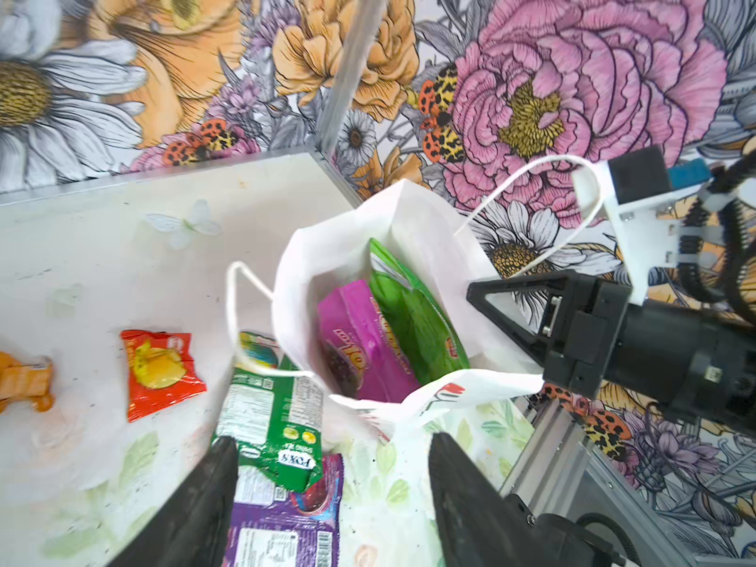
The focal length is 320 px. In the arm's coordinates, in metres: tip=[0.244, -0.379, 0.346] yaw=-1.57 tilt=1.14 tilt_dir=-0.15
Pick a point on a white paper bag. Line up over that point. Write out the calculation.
White paper bag: at (409, 230)
Going straight down, the gripper lands at: (239, 509)
Offset right in the picture ≈ 0.115 m
Offset up in the picture ≈ 0.219 m
Picture right, in the arm's axes = (cos(yaw), sin(yaw)) = (cos(-1.57), sin(-1.57)) = (0.001, -1.000)
Picture up, in the arm's axes = (-sin(yaw), cos(yaw)) = (1.000, 0.001)
Move = offset right * picture right + offset up * picture up = 0.115 * (0.001, -1.000) + 0.219 * (1.000, 0.001) = (0.219, -0.115) m
New position = tip + move = (0.244, -0.379) + (0.219, -0.115) = (0.463, -0.494) m
Length of the move = sqrt(0.219^2 + (-0.115)^2) = 0.247 m
Lined up already (within 0.02 m)? 0.247 >= 0.02, so no
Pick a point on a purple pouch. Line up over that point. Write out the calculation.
Purple pouch: at (287, 525)
Going straight down, the gripper lands at: (239, 509)
Offset right in the picture ≈ 0.048 m
Offset up in the picture ≈ -0.013 m
Picture right, in the arm's axes = (cos(yaw), sin(yaw)) = (cos(-1.57), sin(-1.57)) = (0.001, -1.000)
Picture up, in the arm's axes = (-sin(yaw), cos(yaw)) = (1.000, 0.001)
Move = offset right * picture right + offset up * picture up = 0.048 * (0.001, -1.000) + (-0.013) * (1.000, 0.001) = (-0.013, -0.048) m
New position = tip + move = (0.244, -0.379) + (-0.013, -0.048) = (0.231, -0.427) m
Length of the move = sqrt((-0.013)^2 + (-0.048)^2) = 0.050 m
Lined up already (within 0.02 m)? 0.050 >= 0.02, so no
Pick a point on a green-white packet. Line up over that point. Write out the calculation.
Green-white packet: at (272, 407)
Going straight down, the gripper lands at: (239, 509)
Offset right in the picture ≈ 0.020 m
Offset up in the picture ≈ 0.097 m
Picture right, in the arm's axes = (cos(yaw), sin(yaw)) = (cos(-1.57), sin(-1.57)) = (0.001, -1.000)
Picture up, in the arm's axes = (-sin(yaw), cos(yaw)) = (1.000, 0.001)
Move = offset right * picture right + offset up * picture up = 0.020 * (0.001, -1.000) + 0.097 * (1.000, 0.001) = (0.097, -0.020) m
New position = tip + move = (0.244, -0.379) + (0.097, -0.020) = (0.341, -0.399) m
Length of the move = sqrt(0.097^2 + (-0.020)^2) = 0.099 m
Lined up already (within 0.02 m)? 0.099 >= 0.02, so no
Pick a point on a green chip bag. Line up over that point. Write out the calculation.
Green chip bag: at (414, 320)
Going straight down, the gripper lands at: (239, 509)
Offset right in the picture ≈ 0.147 m
Offset up in the picture ≈ 0.159 m
Picture right, in the arm's axes = (cos(yaw), sin(yaw)) = (cos(-1.57), sin(-1.57)) = (0.001, -1.000)
Picture up, in the arm's axes = (-sin(yaw), cos(yaw)) = (1.000, 0.001)
Move = offset right * picture right + offset up * picture up = 0.147 * (0.001, -1.000) + 0.159 * (1.000, 0.001) = (0.159, -0.147) m
New position = tip + move = (0.244, -0.379) + (0.159, -0.147) = (0.403, -0.526) m
Length of the move = sqrt(0.159^2 + (-0.147)^2) = 0.217 m
Lined up already (within 0.02 m)? 0.217 >= 0.02, so no
